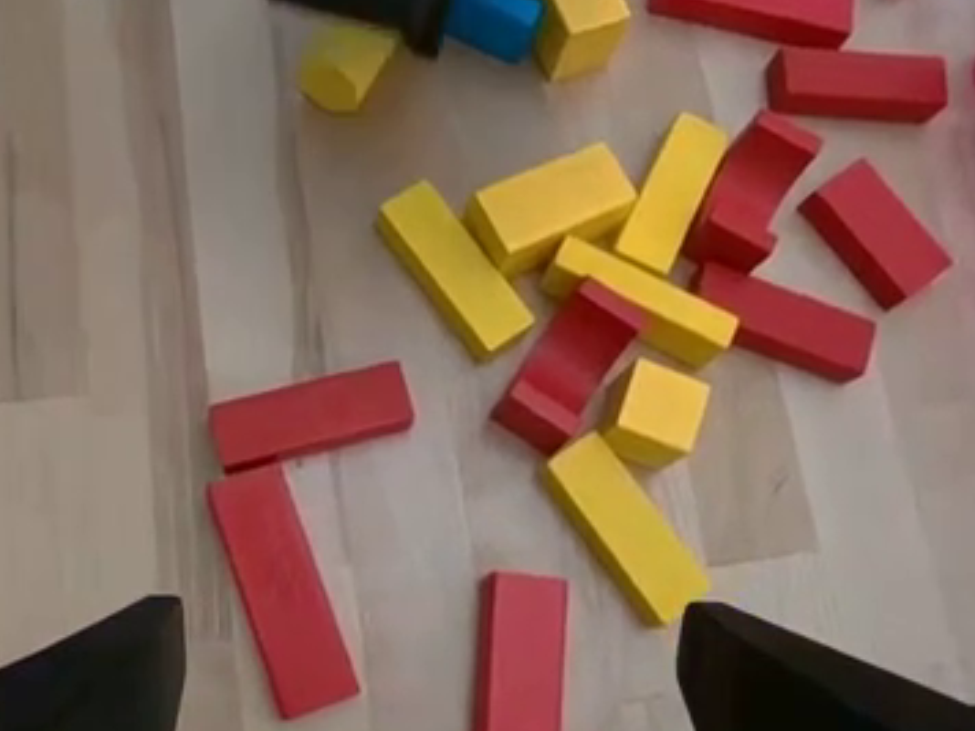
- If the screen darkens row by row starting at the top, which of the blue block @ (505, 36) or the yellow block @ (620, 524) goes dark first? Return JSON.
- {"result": "the blue block"}
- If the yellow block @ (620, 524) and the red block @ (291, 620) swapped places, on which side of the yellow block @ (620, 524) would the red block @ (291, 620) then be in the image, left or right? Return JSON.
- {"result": "right"}
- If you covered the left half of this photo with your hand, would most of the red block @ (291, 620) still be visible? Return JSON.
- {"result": "no"}
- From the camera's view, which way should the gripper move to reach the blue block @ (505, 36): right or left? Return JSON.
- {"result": "right"}
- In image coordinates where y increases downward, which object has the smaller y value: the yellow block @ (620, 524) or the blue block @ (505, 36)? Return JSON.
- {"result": "the blue block"}
